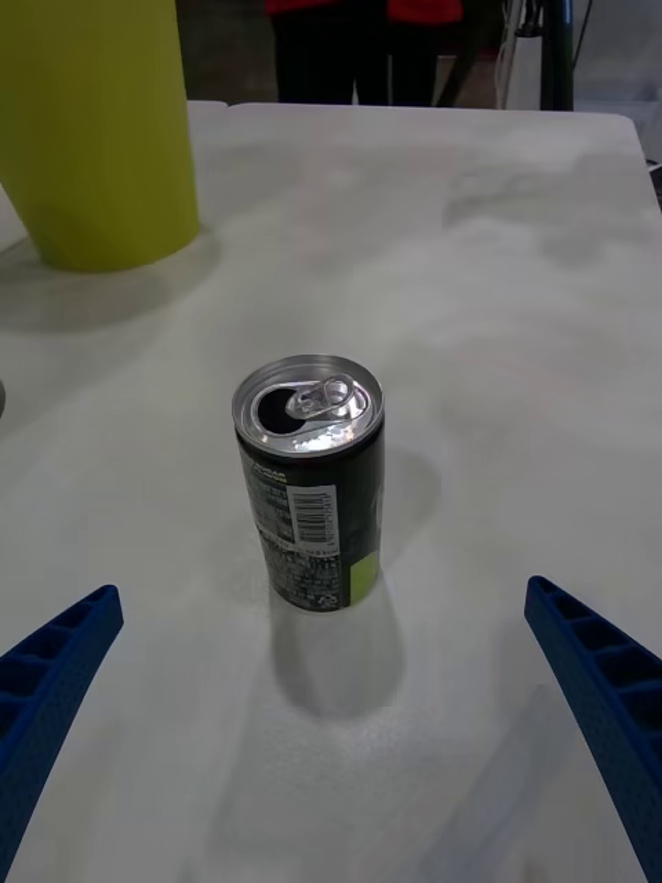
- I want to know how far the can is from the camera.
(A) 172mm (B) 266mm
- (A)
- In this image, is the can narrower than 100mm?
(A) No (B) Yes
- (B)
